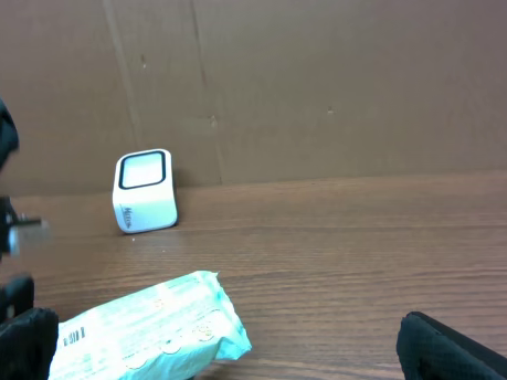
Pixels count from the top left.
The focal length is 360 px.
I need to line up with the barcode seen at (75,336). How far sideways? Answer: My estimate is 9.1 cm to the left.
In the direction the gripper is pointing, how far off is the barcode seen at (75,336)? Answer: 8.5 cm ahead.
